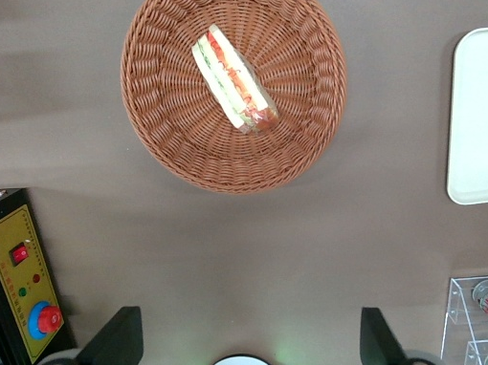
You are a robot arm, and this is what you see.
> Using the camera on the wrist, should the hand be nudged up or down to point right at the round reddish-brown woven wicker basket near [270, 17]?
I'd say up.
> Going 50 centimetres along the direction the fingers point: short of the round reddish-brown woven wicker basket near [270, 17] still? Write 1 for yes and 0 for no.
0
